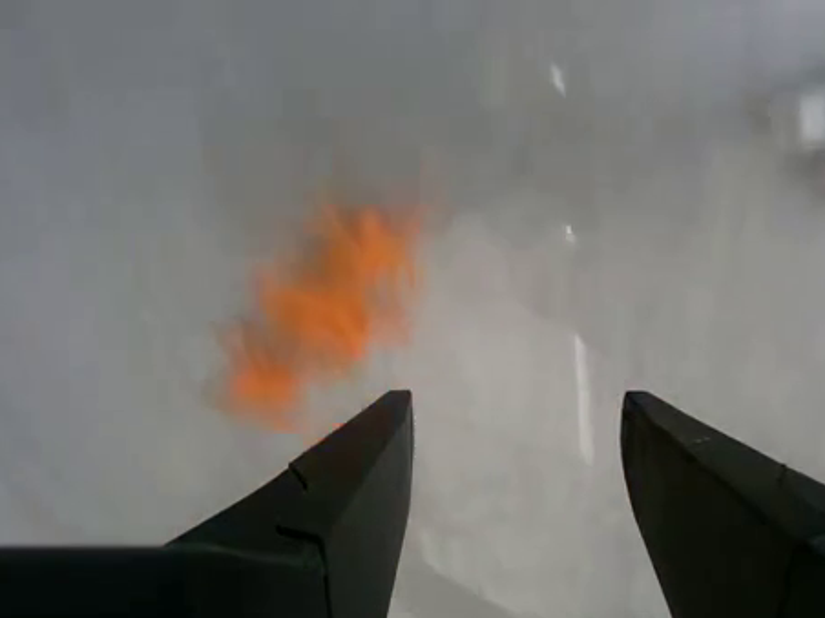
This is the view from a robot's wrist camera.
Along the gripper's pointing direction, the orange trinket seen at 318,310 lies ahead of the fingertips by 49 millimetres.
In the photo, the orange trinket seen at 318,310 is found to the left of the gripper.
